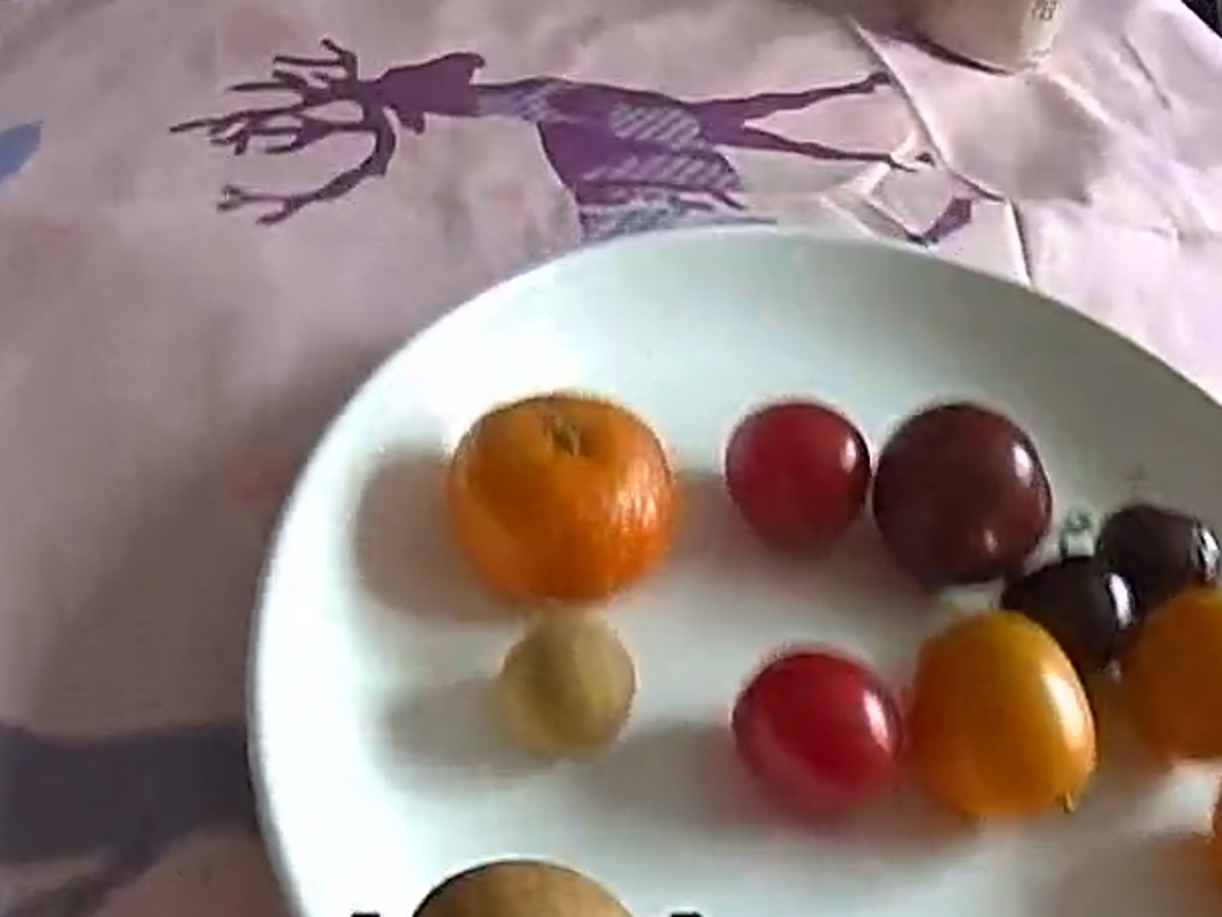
**From the camera's view, the space between the yellow-green fruit at (x=569, y=675) and the dark purple fruit at (x=962, y=482) lies on which side of the yellow-green fruit at (x=569, y=675), right or left?**
right

**To centre the dark purple fruit at (x=962, y=482) in a zoomed-in view, which direction should the view window pan, left or right?**
right

